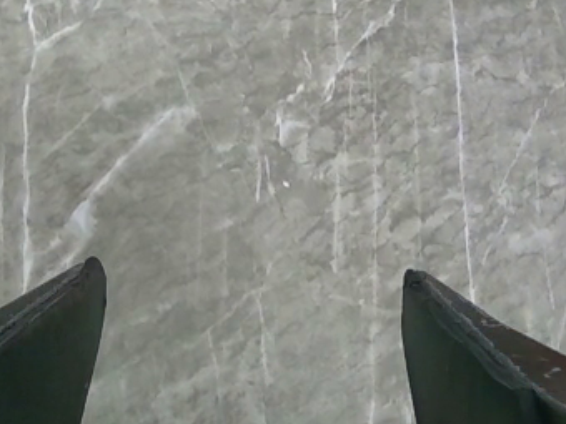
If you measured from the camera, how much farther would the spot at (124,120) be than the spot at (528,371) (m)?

0.263

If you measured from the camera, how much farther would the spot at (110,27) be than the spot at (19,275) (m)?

0.053

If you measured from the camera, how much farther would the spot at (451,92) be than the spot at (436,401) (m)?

0.355

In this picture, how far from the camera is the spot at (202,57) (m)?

0.383

